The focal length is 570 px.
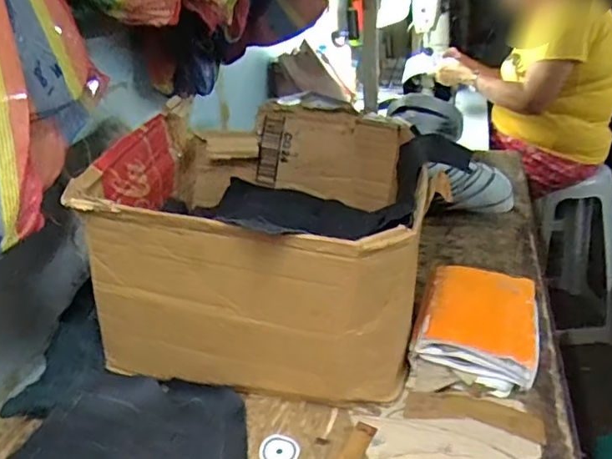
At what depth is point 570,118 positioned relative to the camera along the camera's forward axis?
1.545 m

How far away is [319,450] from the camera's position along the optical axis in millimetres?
580

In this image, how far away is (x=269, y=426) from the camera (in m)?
0.616

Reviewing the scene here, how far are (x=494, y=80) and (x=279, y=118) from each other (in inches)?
36.70

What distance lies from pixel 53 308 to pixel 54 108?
300 mm

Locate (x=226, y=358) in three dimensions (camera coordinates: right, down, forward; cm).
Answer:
(-8.5, 13.8, 61.0)

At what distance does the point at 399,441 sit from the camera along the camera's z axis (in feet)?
1.886

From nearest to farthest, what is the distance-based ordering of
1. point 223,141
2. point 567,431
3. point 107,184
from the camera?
point 567,431 < point 107,184 < point 223,141

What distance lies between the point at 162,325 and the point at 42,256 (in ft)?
0.670

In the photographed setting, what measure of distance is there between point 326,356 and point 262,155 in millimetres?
411

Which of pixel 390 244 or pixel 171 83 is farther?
pixel 171 83

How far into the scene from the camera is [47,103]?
0.543 m

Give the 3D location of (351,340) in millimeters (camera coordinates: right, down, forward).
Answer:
(46, 110, 566)

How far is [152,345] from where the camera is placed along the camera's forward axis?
629 millimetres

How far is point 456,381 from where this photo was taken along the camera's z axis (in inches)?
25.40

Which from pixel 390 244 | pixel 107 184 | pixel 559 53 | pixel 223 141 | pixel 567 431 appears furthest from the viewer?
pixel 559 53

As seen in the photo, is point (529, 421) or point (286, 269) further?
point (529, 421)

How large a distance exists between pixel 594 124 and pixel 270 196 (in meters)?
1.213

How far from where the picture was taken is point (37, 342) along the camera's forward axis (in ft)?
2.343

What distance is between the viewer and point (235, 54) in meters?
0.923

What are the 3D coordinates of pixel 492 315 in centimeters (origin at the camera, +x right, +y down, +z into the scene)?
(23.6, 11.0, 72.2)

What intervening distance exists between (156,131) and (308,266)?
1.165 ft

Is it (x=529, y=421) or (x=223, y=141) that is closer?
(x=529, y=421)
